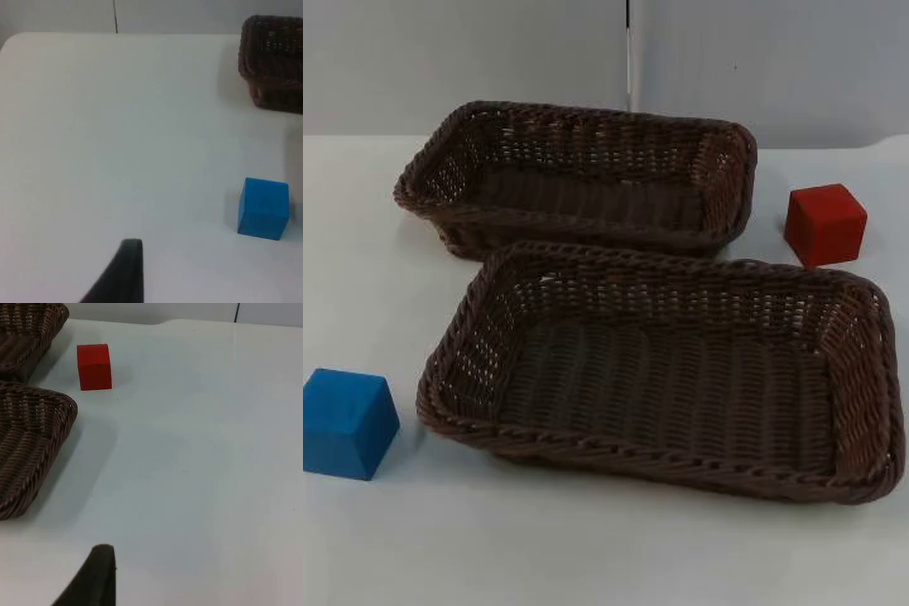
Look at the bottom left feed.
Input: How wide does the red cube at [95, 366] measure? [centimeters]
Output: I'd put it at 4.8 centimeters.
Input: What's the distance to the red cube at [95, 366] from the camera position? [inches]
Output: 22.2 inches from the camera.
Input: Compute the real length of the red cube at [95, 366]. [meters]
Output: Probably 0.068 meters.
